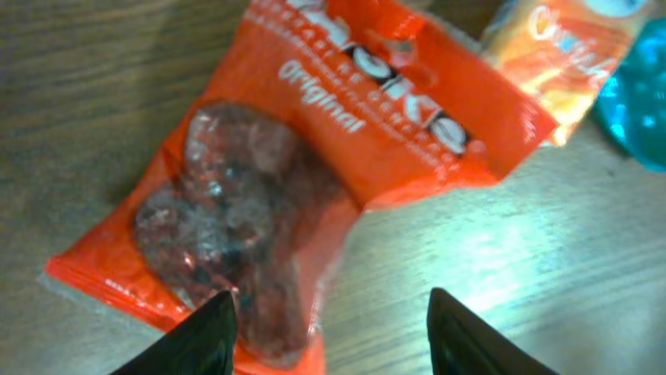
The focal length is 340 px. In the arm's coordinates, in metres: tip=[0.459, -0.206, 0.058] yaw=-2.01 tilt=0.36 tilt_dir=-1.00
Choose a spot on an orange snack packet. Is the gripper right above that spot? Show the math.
Orange snack packet: at (313, 177)
Spot straight below the gripper: (320, 280)
Gap right in the image ≈ -0.003 m
Gap up in the image ≈ 0.034 m
Image right, in the arm's axes = (cos(yaw), sin(yaw)) = (cos(-2.01), sin(-2.01)) = (-0.425, -0.905)
Image up, in the arm's axes = (-sin(yaw), cos(yaw)) = (0.905, -0.425)
Move = gap right × image right + gap up × image up = -0.003 × (-0.425, -0.905) + 0.034 × (0.905, -0.425) = (0.032, -0.012) m
Goal = tip + move = (0.459, -0.206) + (0.032, -0.012) = (0.491, -0.218) m
Length of the move = √(0.032² + (-0.012)²) = 0.034 m
Lined up (within 0.02 m)? 0.034 ≥ 0.02, so no
